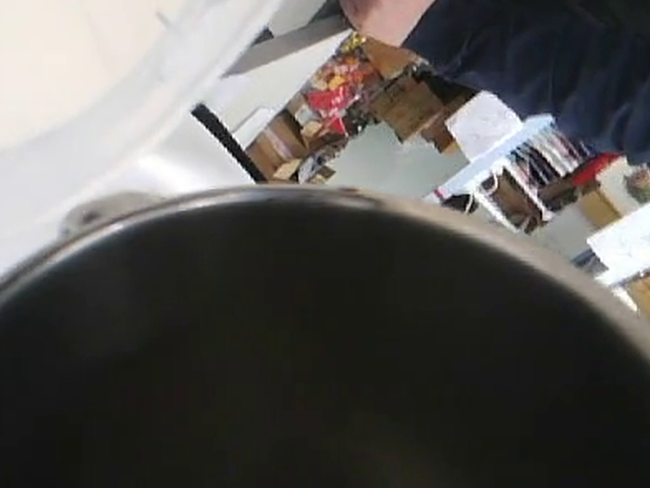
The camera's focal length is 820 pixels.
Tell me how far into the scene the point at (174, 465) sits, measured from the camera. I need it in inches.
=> Around 4.4 inches.
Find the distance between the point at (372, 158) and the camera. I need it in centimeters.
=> Around 542.5 centimeters.
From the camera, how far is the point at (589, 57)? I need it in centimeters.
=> Around 77.5 centimeters.
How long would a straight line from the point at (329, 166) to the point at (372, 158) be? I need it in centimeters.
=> Around 29.5 centimeters.
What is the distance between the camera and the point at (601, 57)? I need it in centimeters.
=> Around 77.3 centimeters.
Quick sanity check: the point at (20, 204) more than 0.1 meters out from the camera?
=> Yes.
